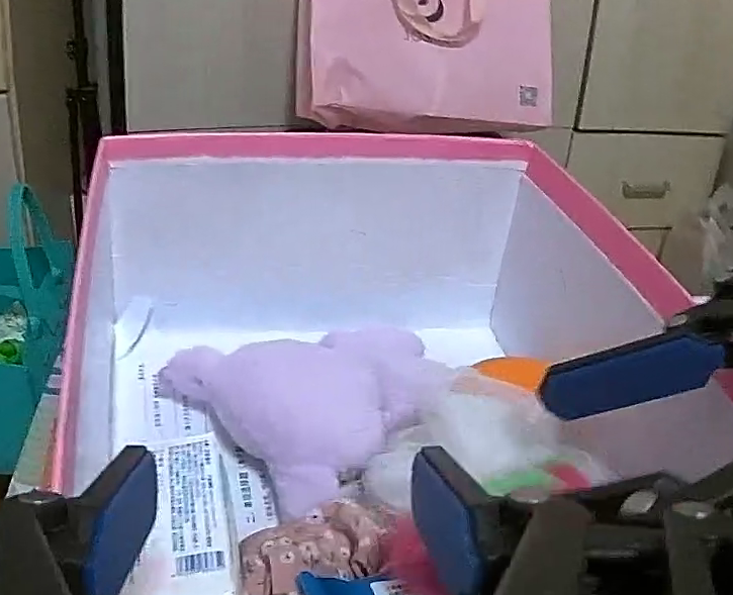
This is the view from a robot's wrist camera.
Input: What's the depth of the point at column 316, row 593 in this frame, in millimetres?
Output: Close to 218 millimeters.
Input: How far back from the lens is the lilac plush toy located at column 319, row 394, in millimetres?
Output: Looks like 298 millimeters.
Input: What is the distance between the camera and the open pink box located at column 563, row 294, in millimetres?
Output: The camera is 332 millimeters from the open pink box located at column 563, row 294.
